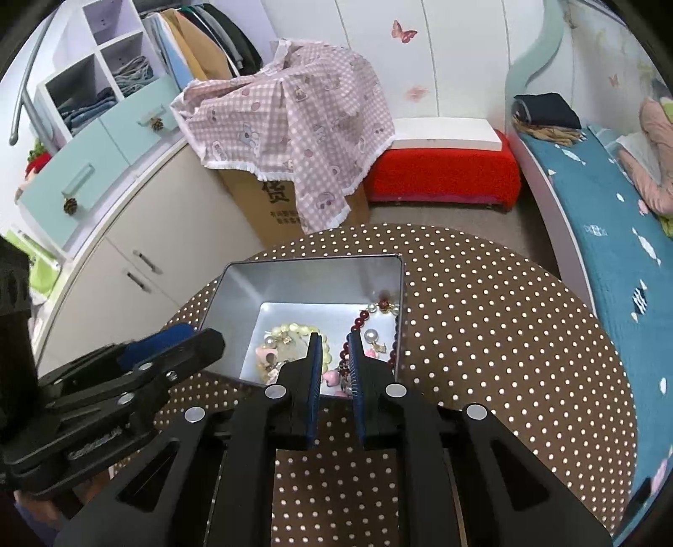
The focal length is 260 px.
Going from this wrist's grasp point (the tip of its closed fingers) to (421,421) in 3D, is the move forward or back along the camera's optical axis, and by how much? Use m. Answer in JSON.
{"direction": "back", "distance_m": 0.066}

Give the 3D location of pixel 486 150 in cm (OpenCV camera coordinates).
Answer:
(69.4, -58.3, 90.6)

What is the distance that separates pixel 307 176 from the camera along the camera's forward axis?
2.291 ft

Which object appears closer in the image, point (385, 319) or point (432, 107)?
point (385, 319)

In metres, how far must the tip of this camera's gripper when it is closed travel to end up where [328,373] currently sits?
0.078

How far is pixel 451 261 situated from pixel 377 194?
1123 mm

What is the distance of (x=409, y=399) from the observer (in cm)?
7.4

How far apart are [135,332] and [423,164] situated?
4.324ft

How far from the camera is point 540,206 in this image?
0.738m

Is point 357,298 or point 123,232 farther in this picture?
point 123,232

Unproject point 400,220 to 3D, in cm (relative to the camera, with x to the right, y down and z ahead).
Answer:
(34.7, -30.2, 126.8)

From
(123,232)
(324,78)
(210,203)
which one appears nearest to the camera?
(123,232)

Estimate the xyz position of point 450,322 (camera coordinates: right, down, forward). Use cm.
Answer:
(9.8, 3.5, 19.7)

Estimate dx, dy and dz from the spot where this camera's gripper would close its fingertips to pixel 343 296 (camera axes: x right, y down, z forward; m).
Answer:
(0.008, -0.023, 0.092)

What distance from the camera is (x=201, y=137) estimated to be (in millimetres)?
745

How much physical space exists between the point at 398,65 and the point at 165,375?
4.795 feet

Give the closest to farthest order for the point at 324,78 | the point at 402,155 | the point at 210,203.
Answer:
the point at 324,78 → the point at 210,203 → the point at 402,155

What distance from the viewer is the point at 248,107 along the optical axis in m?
0.611

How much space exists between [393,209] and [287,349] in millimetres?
1247

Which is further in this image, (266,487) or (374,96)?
(374,96)

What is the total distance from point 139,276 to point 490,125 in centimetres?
173.7

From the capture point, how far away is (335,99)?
2.467 feet

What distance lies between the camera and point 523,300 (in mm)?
184

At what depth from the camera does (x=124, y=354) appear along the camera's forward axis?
0.122 meters

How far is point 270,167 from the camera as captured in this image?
0.723 meters

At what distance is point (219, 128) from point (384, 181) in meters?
0.795

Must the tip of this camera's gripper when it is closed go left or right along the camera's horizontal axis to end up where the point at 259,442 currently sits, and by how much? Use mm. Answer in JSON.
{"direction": "left", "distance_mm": 20}
